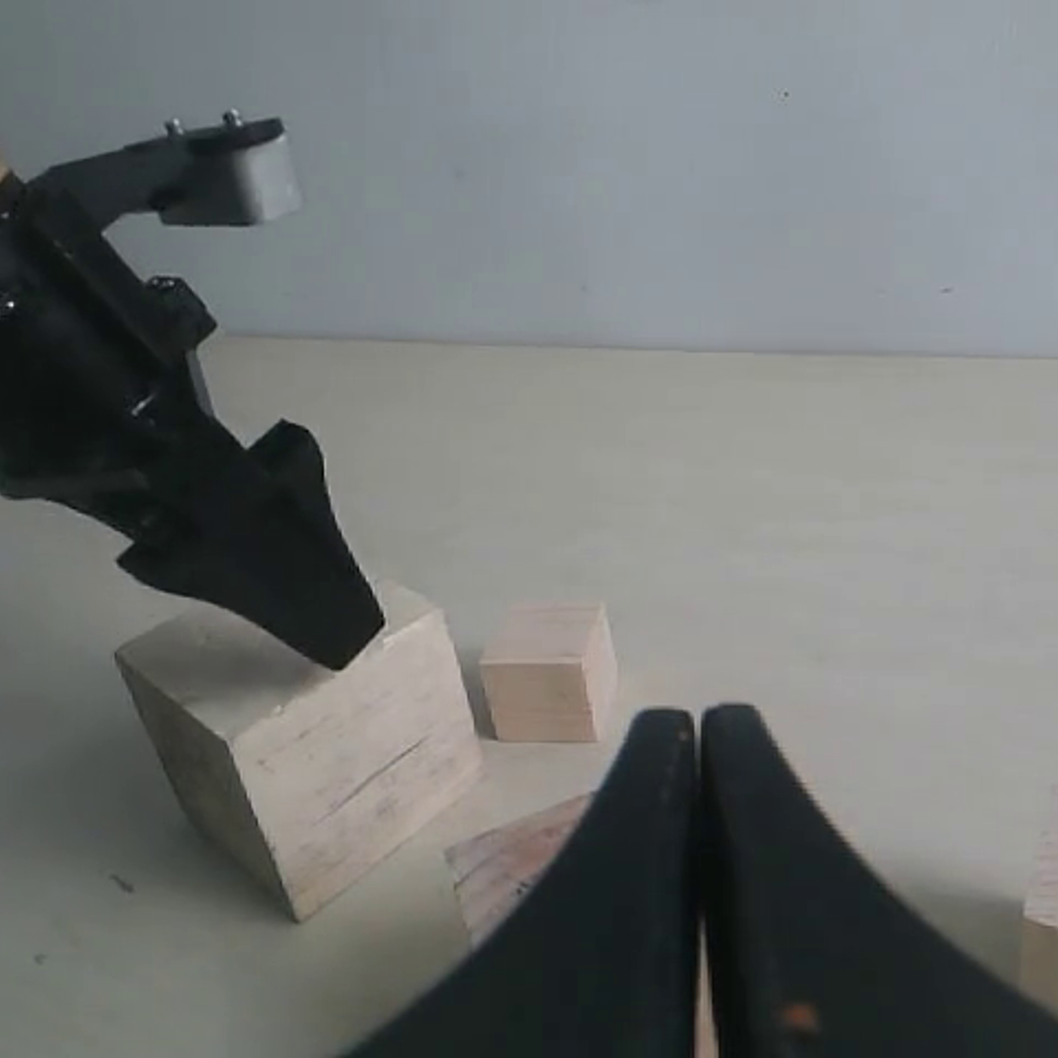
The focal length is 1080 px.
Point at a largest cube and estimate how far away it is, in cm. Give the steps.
Position in the image: (303, 765)
Edge pixels: (176, 796), (457, 667)
Span in pixels = √((457 − 176)² + (796 − 667)²) = 309 px
True span ≈ 10.9 cm
Distance from the camera = focal length × true span ÷ span in pixels = 1080 × 10.9 ÷ 309 = 38.1 cm
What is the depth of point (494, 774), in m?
0.404
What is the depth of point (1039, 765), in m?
0.379
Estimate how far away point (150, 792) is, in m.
0.416
